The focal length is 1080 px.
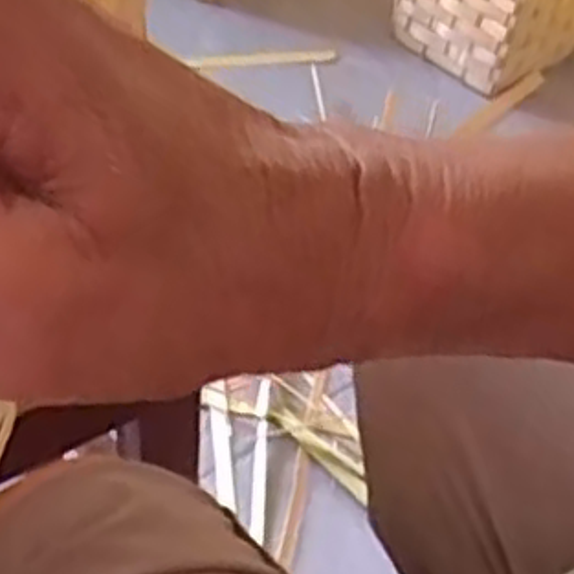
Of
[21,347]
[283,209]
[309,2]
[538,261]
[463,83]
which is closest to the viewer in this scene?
[21,347]

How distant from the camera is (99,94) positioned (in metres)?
0.15

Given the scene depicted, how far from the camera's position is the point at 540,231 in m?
0.20

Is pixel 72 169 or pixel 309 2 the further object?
pixel 309 2

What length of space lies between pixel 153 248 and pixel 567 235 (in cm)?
8.3

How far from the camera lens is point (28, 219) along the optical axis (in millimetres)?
148

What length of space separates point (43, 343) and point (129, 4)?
0.41 meters

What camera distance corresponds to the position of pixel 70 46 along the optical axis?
153 millimetres

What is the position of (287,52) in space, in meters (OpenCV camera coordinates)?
(0.000, -0.310, 1.409)

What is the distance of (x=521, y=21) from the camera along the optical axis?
1.29 m

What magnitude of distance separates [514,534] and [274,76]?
1142mm

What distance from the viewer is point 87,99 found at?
152 mm

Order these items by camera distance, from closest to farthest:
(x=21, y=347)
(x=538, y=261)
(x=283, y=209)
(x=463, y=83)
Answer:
1. (x=21, y=347)
2. (x=283, y=209)
3. (x=538, y=261)
4. (x=463, y=83)

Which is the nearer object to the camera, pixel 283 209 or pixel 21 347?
pixel 21 347

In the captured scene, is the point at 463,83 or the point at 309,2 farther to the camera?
the point at 309,2

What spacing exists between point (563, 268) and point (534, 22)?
3.893ft

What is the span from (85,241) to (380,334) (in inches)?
2.51

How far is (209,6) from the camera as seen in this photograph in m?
1.46

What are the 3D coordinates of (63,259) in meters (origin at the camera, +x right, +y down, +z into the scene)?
(-0.031, -0.004, 0.149)

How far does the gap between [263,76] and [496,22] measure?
1.055 feet

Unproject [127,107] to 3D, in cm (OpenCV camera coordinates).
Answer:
(-2.3, -2.6, 15.6)

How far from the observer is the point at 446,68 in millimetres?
1379

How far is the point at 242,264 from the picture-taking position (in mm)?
168
